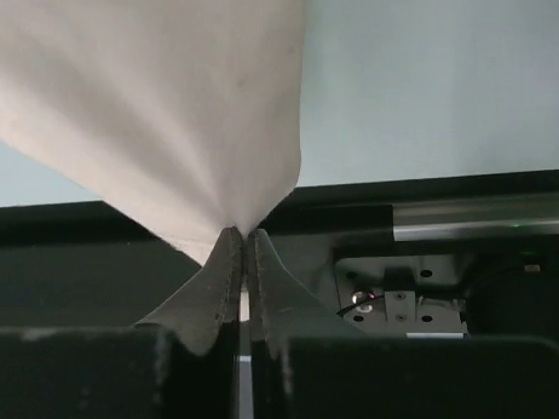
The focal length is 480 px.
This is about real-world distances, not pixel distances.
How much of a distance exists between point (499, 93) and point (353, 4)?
8.0 centimetres

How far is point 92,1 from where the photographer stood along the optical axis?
0.185m

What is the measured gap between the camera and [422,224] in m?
0.270

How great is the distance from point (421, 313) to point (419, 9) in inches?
7.10

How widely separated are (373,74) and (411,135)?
0.038 m

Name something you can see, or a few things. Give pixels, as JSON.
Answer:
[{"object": "cloth", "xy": [124, 63]}]

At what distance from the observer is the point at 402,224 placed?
27.2 cm

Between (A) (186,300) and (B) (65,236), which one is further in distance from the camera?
(B) (65,236)

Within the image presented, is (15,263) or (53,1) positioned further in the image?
(15,263)

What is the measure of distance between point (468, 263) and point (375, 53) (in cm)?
13.6

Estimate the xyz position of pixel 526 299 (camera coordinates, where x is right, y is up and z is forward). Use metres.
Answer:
(0.131, -0.048, 0.254)

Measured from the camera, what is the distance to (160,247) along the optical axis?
0.307 m

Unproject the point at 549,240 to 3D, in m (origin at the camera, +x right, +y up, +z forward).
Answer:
(0.147, -0.017, 0.262)

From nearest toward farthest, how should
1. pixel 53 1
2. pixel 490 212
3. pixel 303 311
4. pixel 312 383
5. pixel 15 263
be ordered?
pixel 312 383, pixel 303 311, pixel 53 1, pixel 490 212, pixel 15 263

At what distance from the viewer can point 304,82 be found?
0.749ft

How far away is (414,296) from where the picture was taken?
11.35 inches

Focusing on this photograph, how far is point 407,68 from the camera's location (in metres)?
0.219

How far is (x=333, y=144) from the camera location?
9.79 inches
